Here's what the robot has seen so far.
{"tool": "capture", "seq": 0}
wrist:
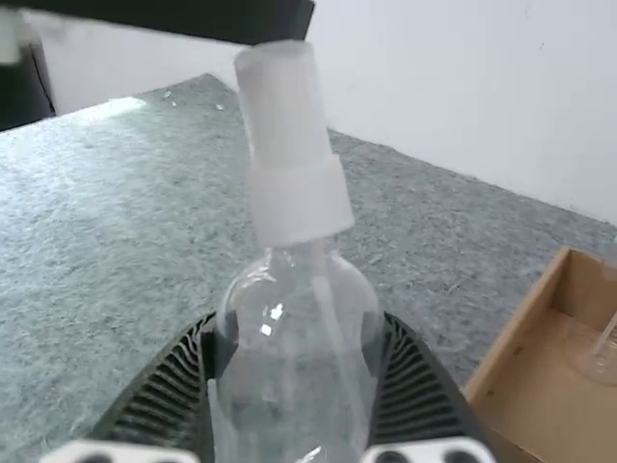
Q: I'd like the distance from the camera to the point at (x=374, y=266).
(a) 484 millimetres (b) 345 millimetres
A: (b) 345 millimetres
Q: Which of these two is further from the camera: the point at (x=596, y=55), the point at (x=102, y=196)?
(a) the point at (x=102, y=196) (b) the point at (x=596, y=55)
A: (a) the point at (x=102, y=196)
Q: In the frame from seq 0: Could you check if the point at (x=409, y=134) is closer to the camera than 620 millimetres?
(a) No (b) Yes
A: (b) Yes
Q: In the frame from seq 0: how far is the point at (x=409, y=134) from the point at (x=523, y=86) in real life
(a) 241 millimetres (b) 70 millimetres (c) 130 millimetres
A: (c) 130 millimetres
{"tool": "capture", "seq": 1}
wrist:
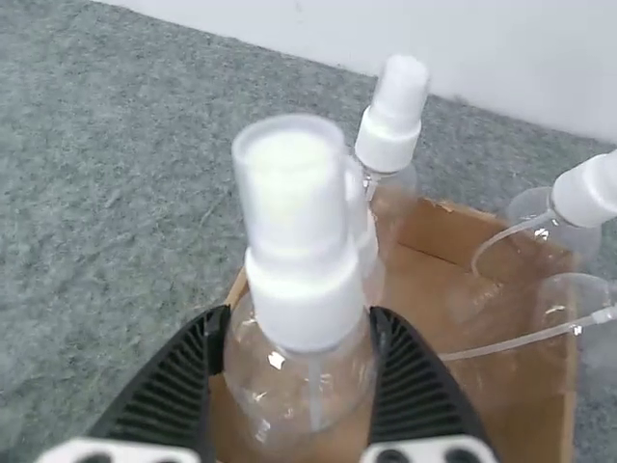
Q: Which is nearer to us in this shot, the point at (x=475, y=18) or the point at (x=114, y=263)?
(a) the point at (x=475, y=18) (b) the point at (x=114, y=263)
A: (b) the point at (x=114, y=263)
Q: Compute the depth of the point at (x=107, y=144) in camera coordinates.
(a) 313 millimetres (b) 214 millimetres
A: (a) 313 millimetres
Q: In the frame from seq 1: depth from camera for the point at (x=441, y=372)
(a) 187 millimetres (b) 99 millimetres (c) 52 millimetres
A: (b) 99 millimetres
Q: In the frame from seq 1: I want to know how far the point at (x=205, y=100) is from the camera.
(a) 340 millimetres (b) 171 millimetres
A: (a) 340 millimetres
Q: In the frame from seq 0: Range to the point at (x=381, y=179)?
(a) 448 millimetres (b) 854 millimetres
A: (a) 448 millimetres
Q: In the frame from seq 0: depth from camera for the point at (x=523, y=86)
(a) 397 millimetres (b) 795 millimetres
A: (a) 397 millimetres
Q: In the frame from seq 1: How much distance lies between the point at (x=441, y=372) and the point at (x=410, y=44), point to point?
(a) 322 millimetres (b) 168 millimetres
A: (a) 322 millimetres
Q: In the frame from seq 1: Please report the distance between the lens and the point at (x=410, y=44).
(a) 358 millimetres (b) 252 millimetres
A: (a) 358 millimetres
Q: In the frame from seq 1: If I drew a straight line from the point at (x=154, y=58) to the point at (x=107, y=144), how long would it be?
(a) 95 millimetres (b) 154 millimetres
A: (a) 95 millimetres
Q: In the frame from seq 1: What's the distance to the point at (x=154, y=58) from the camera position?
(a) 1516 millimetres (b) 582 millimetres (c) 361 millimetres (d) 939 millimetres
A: (c) 361 millimetres
